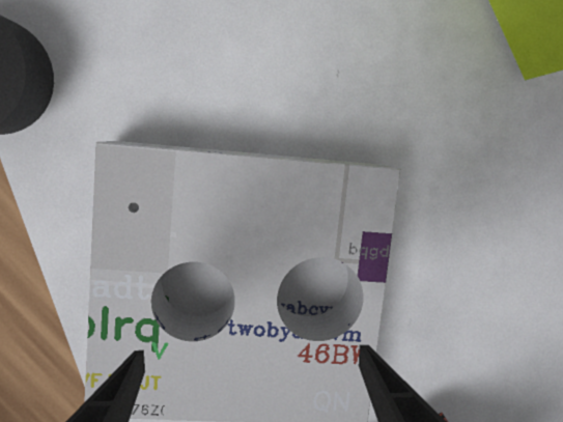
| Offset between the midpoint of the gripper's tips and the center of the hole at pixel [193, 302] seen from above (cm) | 2.3 |
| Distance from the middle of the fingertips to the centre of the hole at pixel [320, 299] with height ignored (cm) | 3.0 |
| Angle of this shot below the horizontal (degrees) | 78 |
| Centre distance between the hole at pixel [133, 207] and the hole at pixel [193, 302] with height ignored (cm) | 4.4 |
